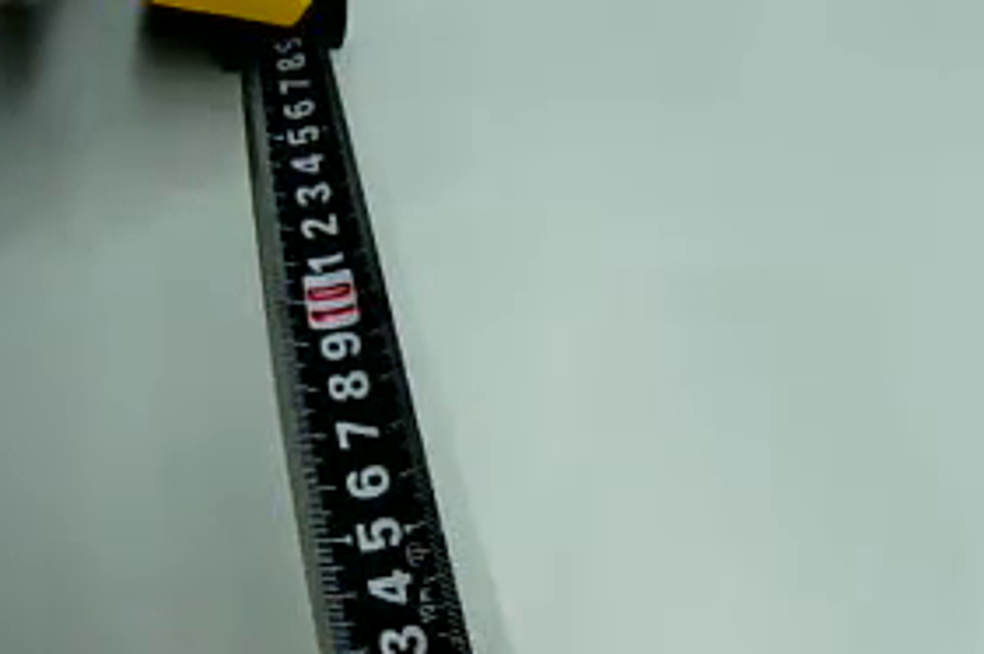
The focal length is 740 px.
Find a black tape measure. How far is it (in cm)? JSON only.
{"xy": [383, 585], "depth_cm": 11.5}
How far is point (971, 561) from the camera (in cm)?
12.9
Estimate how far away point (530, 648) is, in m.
0.130
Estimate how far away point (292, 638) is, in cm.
13.2
